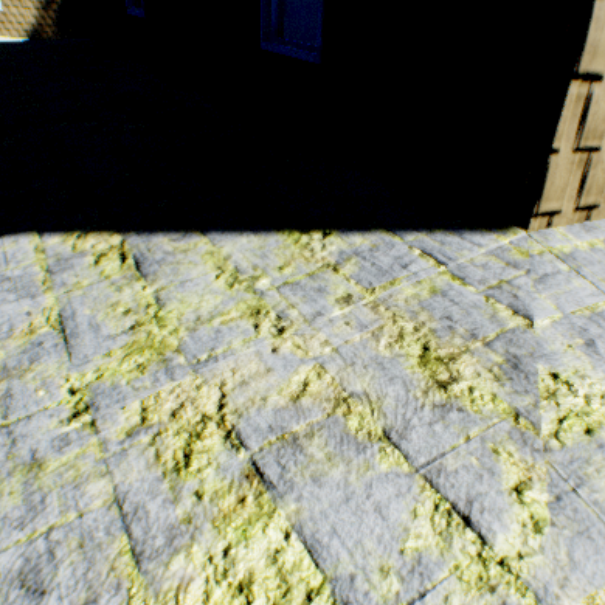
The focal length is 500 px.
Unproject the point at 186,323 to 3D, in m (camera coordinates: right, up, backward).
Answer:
(-0.44, -0.09, -2.03)

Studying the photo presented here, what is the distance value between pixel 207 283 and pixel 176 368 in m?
0.56

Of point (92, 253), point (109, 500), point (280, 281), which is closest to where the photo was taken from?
point (109, 500)

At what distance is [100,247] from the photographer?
270 cm

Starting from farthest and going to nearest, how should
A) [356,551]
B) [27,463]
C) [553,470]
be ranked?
[27,463] → [553,470] → [356,551]

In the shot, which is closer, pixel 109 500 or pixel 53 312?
pixel 109 500

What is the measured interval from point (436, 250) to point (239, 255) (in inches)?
36.6

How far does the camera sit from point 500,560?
1.06 meters

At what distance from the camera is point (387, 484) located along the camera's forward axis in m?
1.28

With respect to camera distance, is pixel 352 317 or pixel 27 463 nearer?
pixel 27 463

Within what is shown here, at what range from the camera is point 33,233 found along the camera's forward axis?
9.64ft

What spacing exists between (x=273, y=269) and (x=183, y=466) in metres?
1.07

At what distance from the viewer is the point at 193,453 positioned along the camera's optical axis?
1480 millimetres

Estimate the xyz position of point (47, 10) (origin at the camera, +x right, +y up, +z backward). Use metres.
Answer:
(-10.91, 12.70, -24.39)

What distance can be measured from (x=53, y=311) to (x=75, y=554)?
1.22 meters

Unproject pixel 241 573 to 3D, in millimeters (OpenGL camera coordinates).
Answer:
(-138, -636, -1155)

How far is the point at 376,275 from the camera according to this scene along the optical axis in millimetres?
2136

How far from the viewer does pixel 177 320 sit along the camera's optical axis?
6.75 ft

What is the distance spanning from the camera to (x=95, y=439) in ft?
5.21

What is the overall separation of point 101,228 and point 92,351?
113cm

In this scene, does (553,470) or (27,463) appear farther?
(27,463)

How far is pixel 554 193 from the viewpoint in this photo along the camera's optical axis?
2.24 meters

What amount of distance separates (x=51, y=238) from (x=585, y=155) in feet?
8.96
